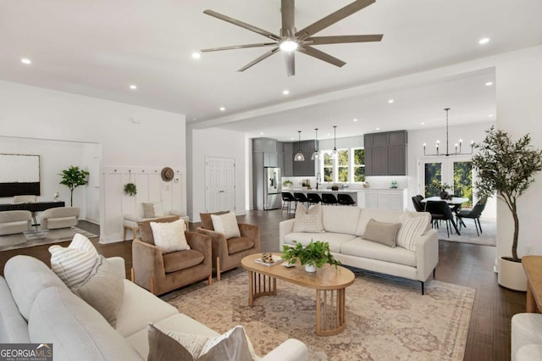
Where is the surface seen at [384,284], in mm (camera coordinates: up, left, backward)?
(-1372, -1506, -3607)

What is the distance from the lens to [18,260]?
1788 millimetres

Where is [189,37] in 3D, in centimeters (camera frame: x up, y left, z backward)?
(171, 98, -328)

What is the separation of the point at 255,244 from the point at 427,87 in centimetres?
421

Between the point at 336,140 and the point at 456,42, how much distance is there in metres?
8.01

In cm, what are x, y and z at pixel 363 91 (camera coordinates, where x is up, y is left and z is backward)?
(163, -171, -504)

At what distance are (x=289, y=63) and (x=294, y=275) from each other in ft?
7.20

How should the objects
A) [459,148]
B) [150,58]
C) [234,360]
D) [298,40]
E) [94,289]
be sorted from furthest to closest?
1. [459,148]
2. [150,58]
3. [298,40]
4. [94,289]
5. [234,360]

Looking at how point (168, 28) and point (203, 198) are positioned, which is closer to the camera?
point (168, 28)

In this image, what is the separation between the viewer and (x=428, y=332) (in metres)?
2.51

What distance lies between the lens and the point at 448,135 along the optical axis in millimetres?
8984

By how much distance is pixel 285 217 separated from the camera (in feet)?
30.8

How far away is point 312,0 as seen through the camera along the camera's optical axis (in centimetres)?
260

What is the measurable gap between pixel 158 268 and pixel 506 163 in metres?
4.41

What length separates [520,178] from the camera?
3.37 metres

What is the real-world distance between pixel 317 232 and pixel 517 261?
2.58 metres

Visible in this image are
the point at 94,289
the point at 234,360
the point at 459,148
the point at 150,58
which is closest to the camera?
the point at 234,360

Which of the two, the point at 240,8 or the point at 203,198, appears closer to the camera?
the point at 240,8

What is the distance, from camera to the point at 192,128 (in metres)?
8.46

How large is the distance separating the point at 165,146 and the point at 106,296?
228 inches

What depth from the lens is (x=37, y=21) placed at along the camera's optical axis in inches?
116

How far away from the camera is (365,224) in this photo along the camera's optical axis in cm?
424

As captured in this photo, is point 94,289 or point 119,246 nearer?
point 94,289
